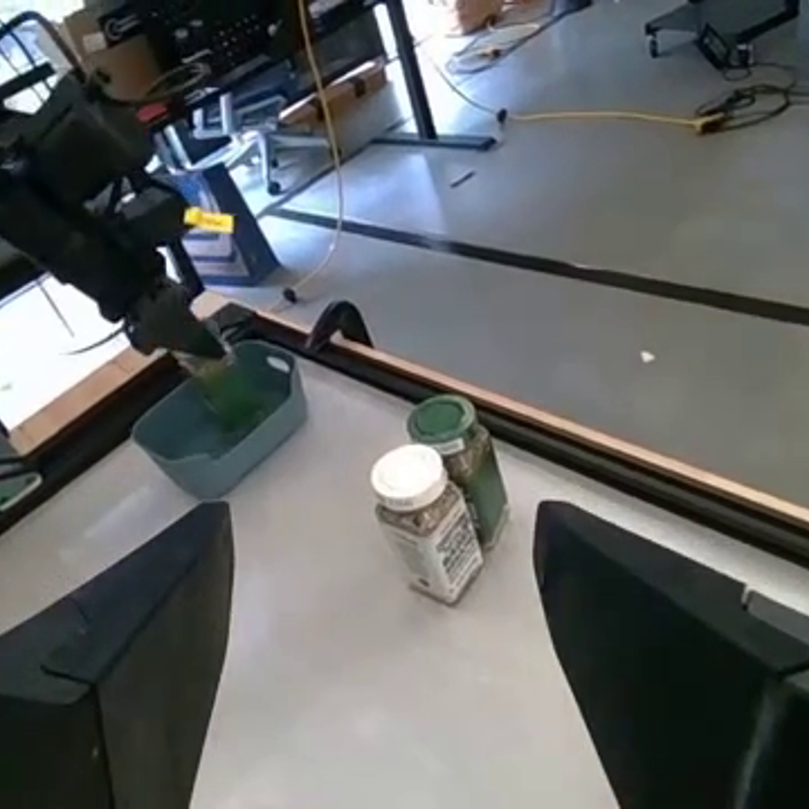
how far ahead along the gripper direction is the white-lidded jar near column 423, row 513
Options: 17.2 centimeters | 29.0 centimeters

29.0 centimeters

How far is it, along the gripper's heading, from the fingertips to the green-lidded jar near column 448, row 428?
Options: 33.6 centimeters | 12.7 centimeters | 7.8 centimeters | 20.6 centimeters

33.6 centimeters

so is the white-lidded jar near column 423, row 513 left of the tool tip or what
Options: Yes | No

No

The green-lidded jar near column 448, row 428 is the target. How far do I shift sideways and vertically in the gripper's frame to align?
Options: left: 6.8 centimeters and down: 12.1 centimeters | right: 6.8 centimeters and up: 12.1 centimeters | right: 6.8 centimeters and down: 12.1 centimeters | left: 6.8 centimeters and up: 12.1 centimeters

right: 6.8 centimeters and down: 12.1 centimeters

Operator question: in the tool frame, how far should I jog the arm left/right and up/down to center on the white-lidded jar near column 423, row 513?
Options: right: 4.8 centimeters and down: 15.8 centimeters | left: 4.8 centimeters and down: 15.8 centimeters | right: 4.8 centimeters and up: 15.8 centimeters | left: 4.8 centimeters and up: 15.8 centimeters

right: 4.8 centimeters and down: 15.8 centimeters

